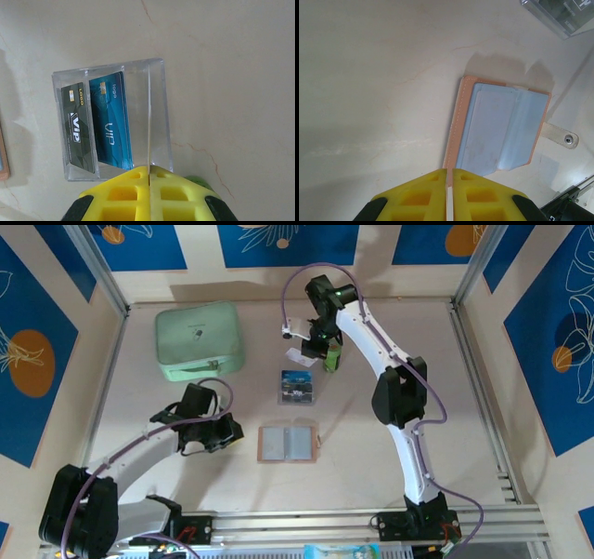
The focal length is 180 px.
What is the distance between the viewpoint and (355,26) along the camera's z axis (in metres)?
0.097

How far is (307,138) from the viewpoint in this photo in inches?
3.87

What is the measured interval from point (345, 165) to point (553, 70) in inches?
9.92

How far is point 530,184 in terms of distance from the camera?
29.8 centimetres

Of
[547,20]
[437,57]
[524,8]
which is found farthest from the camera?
[547,20]

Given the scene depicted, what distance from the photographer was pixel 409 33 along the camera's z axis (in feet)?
0.375

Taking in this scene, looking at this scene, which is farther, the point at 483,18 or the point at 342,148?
the point at 483,18

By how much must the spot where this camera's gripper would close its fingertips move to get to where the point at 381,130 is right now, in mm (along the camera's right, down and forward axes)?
(-46, -21, 28)

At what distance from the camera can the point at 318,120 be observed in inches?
3.90

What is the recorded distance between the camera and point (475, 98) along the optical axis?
155 mm

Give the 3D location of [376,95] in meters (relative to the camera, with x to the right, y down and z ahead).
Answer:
(-0.044, -0.009, 0.113)

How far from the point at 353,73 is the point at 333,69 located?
0.010 metres

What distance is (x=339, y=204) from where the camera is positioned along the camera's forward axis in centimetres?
11.9

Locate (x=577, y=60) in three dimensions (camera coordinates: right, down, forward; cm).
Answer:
(19.4, -7.4, 26.7)

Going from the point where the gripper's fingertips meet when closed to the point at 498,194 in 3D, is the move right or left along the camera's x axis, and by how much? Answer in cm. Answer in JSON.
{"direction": "right", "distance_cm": 1.7}

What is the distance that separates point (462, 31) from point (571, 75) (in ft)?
0.723

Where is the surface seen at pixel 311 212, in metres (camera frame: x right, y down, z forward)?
(-0.083, 0.063, 0.111)

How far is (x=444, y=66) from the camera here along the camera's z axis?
136 mm

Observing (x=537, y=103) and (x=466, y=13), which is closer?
(x=466, y=13)

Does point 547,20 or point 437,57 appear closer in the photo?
point 437,57

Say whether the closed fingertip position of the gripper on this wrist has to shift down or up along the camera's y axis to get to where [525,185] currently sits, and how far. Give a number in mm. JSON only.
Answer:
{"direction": "down", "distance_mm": 87}

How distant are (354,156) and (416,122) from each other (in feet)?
0.154

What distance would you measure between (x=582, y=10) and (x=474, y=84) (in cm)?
14.7

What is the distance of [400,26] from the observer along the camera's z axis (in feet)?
0.361

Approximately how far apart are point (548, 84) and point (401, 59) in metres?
0.202

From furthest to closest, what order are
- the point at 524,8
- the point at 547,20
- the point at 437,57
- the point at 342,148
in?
the point at 547,20 → the point at 524,8 → the point at 437,57 → the point at 342,148

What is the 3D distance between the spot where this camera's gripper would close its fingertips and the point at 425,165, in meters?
0.064
